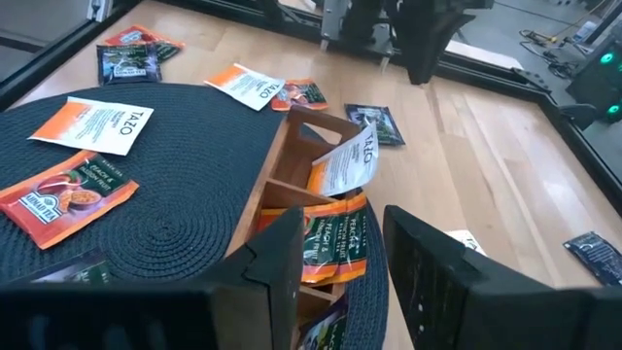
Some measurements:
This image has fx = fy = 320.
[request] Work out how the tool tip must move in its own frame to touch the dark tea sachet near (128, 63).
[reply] left by 8.9 in, then up by 1.8 in, then forward by 11.6 in
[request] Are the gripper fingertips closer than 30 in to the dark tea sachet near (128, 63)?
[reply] yes
